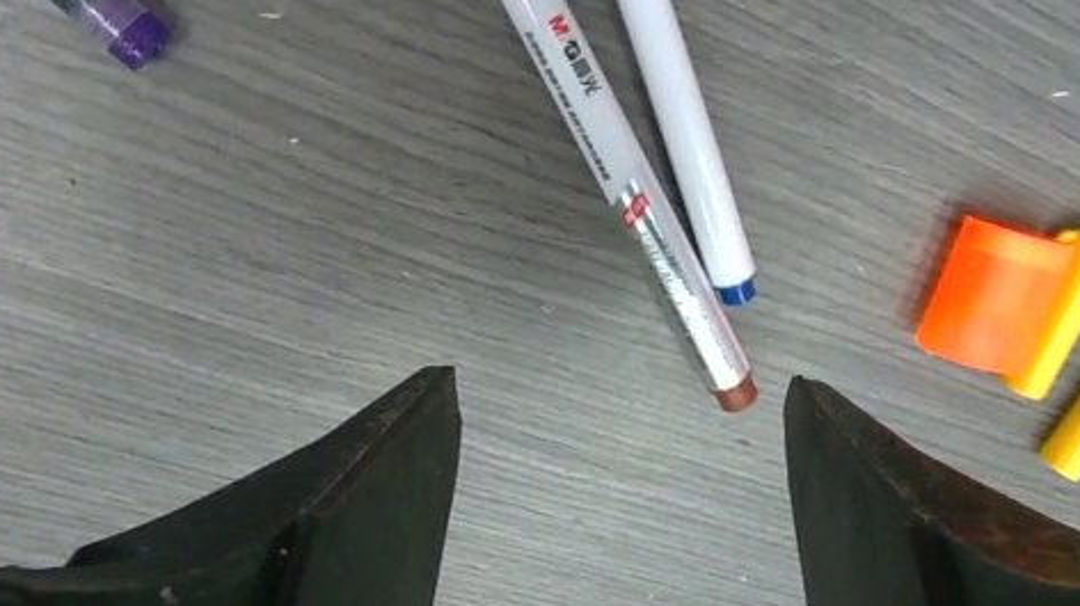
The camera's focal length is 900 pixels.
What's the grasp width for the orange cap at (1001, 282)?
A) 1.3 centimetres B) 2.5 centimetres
B)
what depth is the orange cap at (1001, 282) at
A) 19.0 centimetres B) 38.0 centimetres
A)
